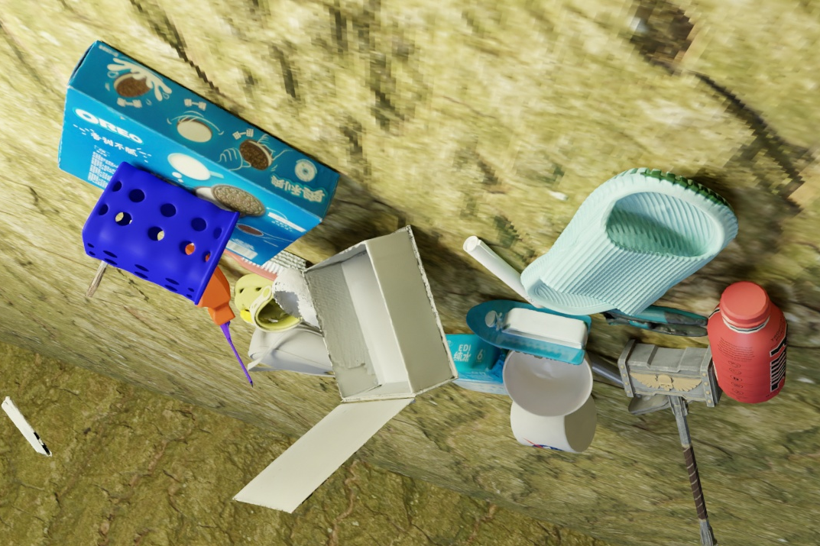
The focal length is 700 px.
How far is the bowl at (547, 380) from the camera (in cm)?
84.1
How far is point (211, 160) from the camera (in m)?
0.651
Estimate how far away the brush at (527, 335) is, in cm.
77.4
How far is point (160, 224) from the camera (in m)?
0.611
